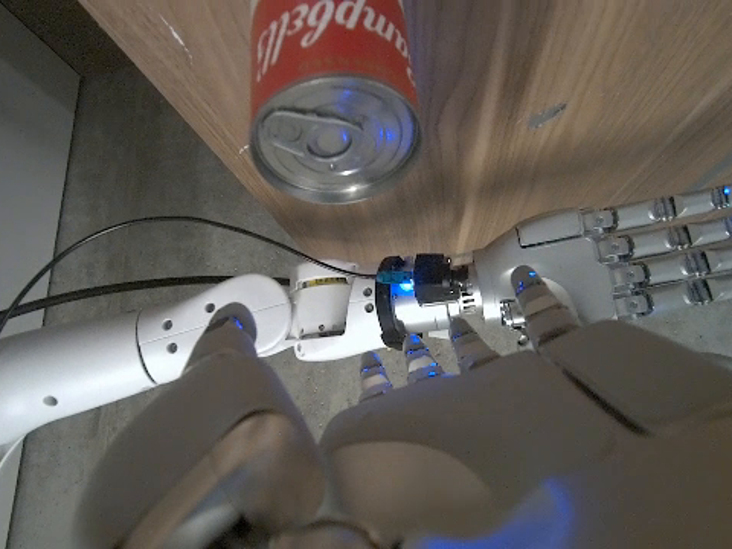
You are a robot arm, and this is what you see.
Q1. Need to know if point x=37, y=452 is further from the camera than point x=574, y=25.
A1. yes

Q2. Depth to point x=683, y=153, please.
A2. 34.3 cm

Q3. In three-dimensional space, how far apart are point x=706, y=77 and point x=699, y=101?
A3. 2.8 cm

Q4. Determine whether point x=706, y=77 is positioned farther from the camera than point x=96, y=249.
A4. no

